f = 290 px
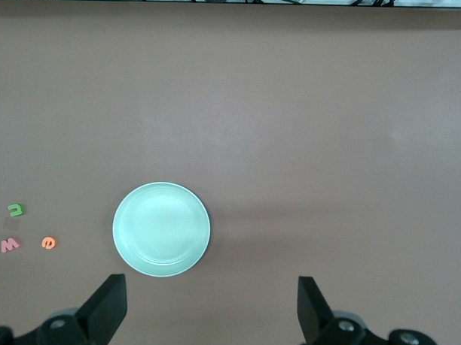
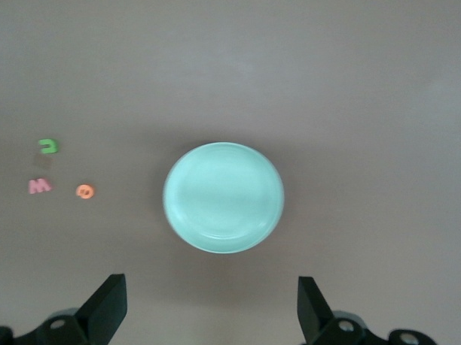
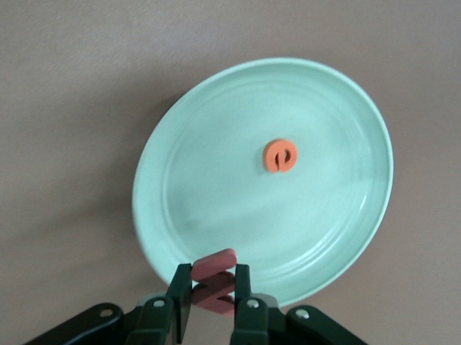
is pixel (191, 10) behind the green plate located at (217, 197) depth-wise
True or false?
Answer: false
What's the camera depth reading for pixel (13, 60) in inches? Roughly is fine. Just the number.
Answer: 7
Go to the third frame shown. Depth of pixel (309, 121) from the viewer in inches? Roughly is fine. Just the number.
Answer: 9
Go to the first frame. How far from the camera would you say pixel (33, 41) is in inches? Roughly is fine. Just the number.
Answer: 24
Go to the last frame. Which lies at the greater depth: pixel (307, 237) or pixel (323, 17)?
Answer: pixel (307, 237)
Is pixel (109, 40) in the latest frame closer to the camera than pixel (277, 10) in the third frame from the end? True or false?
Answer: true
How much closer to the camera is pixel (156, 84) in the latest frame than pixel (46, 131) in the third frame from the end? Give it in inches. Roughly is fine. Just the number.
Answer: 16
